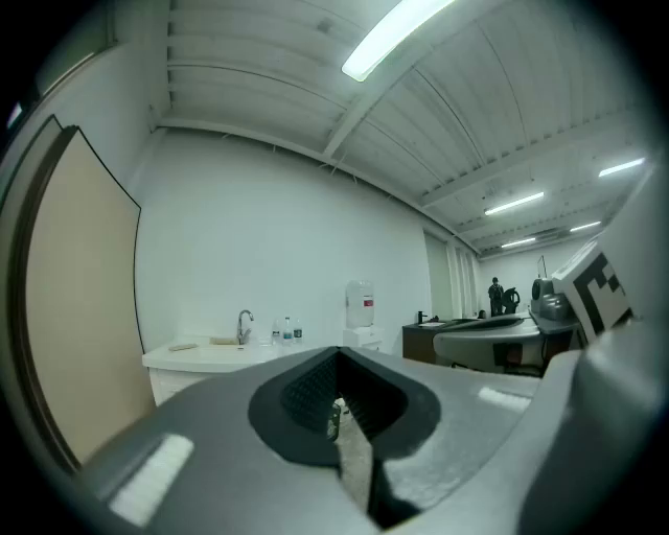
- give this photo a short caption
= gripper's view of a bright white workspace
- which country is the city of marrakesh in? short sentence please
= marrakesh is in morocco.
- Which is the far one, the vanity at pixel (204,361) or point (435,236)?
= point (435,236)
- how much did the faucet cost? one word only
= unknown
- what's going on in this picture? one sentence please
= a fisheye view from a gripper shows a white-walled room with a sink counter, some bottles, a water dispenser and desks further back.
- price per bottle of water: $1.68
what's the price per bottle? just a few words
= $1.68 per bottle
